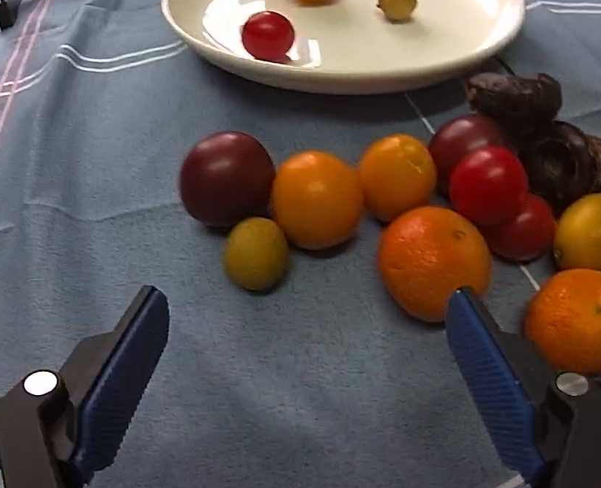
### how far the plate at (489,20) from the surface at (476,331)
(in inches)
~10.1 in

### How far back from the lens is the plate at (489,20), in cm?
~26.5 cm

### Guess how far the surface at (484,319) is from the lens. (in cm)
~9.9 cm

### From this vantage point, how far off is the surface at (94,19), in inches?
~12.0 in

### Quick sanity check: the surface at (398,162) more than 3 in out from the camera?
yes

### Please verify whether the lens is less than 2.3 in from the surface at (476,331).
no

